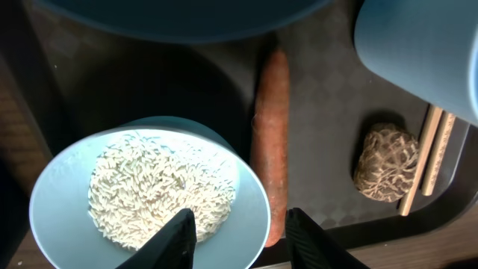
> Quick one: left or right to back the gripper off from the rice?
right
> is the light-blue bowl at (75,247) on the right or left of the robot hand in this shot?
left
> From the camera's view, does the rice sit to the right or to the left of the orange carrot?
left
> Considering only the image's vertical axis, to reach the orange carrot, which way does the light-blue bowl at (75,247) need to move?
up
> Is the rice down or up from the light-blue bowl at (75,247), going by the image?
up
